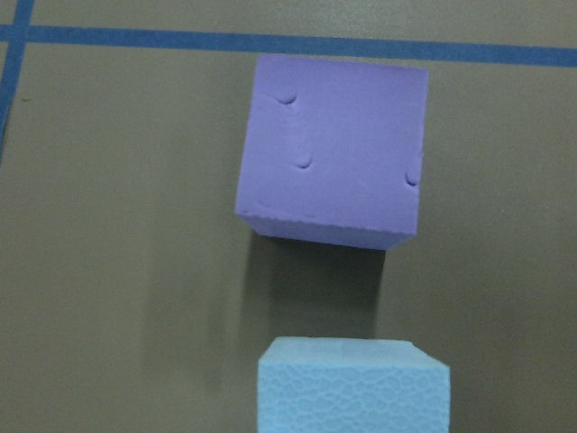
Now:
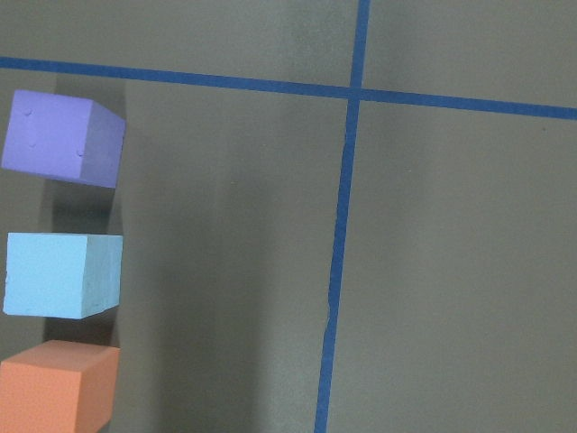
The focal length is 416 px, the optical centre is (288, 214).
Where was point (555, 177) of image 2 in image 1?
out of view
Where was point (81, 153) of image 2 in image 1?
[415, 180]
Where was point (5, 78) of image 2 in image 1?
[175, 66]
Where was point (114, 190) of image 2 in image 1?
[383, 255]
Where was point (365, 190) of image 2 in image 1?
out of view
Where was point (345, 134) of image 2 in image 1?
out of view
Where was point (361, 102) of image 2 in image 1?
out of view
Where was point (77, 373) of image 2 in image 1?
out of view
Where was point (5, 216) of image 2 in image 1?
[177, 310]
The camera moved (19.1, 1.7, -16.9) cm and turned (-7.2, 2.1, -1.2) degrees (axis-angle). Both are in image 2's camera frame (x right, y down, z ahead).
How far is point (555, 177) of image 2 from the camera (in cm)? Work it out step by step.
In image 1: out of view, so can't triangulate
Depth by eye ≈ 35.8 cm
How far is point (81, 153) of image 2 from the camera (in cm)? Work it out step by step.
In image 1: (415, 180)
Lens distortion: small
Corrected for the turn = (415, 180) rotated by (7.2, -2.1, 1.2) degrees = (402, 130)
Parallax in x = 402 - 81 = 321 px
Pixels from centre = 402 - 288 = 114 px
Depth = (focal length · move right - pixels from centre · move ahead) / parallax = (416 · 19.1 - 114 · (-16.9)) / 321 = (7945.6 - (-1926.6)) / 321 = 9872.2 / 321 = 30.8 cm
